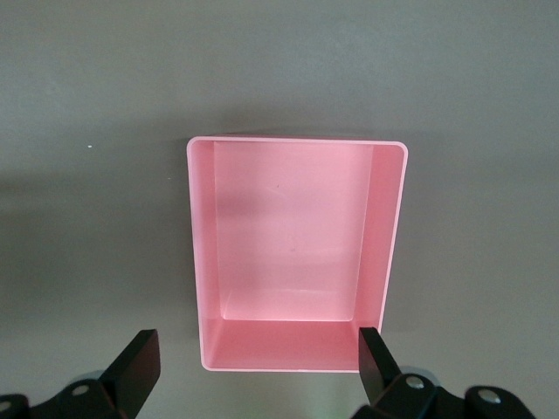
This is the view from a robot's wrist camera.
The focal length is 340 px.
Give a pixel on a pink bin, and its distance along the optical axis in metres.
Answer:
[381, 236], 0.435m
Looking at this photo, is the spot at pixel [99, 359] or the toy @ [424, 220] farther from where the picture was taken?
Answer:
No toy in this image
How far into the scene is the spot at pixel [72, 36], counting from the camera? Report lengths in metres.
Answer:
0.411
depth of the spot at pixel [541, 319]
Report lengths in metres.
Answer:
0.557
